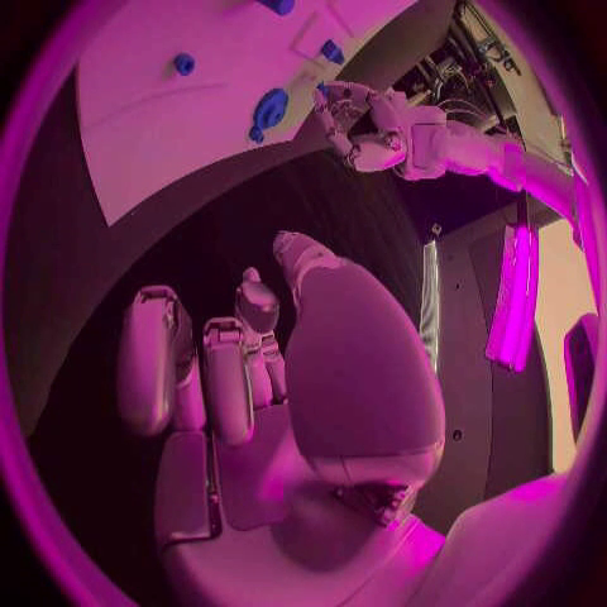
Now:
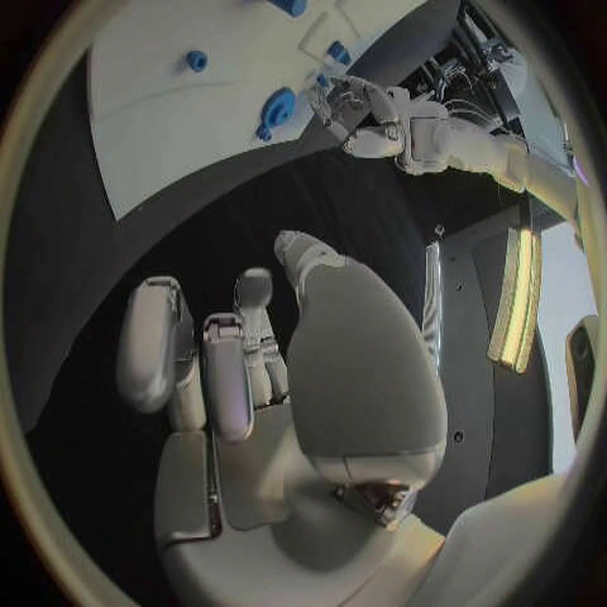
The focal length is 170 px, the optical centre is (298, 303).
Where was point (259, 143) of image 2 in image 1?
[252, 145]
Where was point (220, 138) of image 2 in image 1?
[213, 141]
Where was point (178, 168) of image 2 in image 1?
[171, 171]
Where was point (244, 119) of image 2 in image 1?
[236, 121]
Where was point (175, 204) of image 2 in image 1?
[169, 206]
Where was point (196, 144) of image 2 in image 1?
[189, 147]
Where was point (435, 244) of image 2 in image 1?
[432, 244]
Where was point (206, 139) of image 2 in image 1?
[199, 142]
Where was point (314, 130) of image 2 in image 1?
[308, 131]
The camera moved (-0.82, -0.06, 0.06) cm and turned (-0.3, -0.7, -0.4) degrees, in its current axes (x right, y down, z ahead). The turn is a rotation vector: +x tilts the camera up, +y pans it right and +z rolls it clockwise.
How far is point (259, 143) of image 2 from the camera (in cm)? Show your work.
Match in image 1: (252, 145)
Lens distortion: too large to triangulate
Depth ~ 25.1 cm
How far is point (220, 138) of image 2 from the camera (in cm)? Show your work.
Match in image 1: (213, 141)
Lens distortion: too large to triangulate
Depth ~ 17.2 cm
